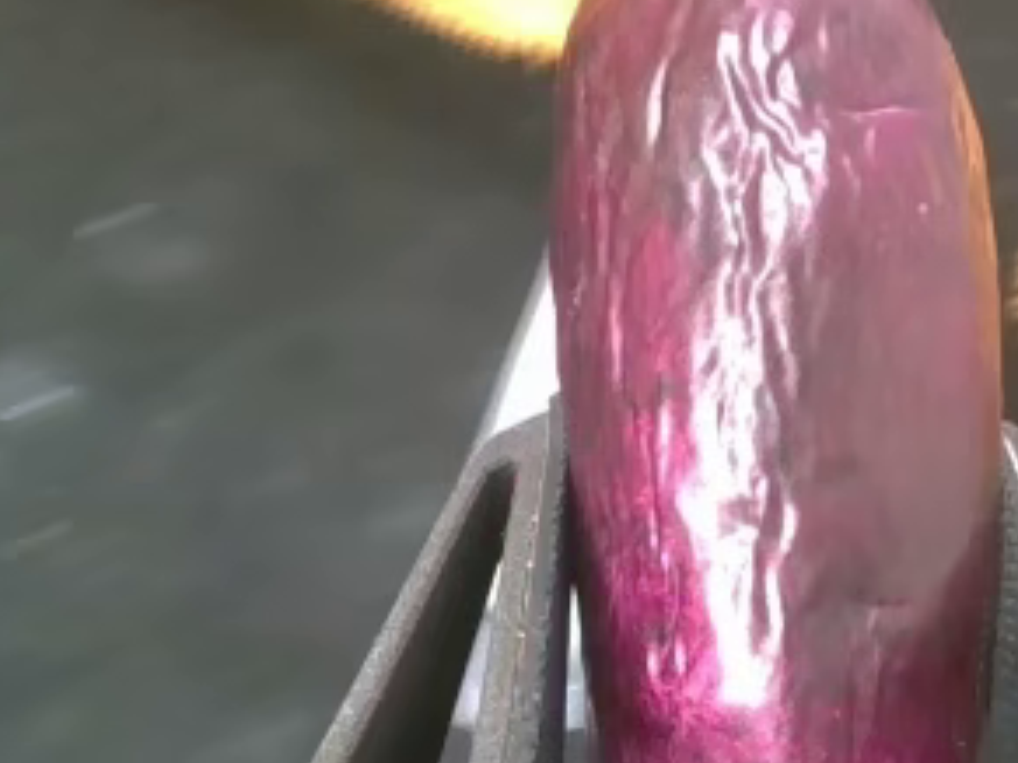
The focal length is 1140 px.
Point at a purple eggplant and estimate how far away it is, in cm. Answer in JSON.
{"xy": [774, 467], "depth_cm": 9.6}
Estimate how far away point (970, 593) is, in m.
0.106
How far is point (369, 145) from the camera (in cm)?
21.9
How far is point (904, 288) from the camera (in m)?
0.099
